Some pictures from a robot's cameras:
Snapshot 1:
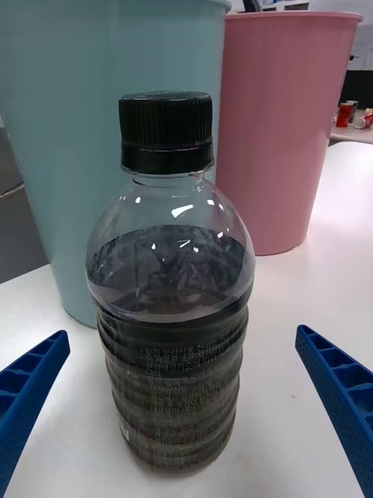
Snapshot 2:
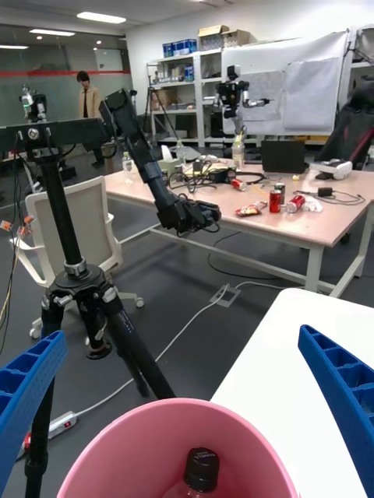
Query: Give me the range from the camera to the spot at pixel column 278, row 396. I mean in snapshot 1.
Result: 202 mm.
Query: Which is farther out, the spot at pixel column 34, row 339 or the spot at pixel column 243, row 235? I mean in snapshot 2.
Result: The spot at pixel column 243, row 235.
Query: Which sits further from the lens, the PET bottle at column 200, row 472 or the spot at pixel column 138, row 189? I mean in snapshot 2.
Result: The spot at pixel column 138, row 189.
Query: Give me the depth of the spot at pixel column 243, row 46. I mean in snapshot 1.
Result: 243 mm.
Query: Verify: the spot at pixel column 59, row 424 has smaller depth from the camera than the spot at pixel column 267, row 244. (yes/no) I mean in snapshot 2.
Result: Yes.
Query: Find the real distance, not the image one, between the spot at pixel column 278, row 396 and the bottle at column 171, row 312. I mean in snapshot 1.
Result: 144 mm.
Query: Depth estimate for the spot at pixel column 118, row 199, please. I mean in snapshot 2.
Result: 1981 mm.
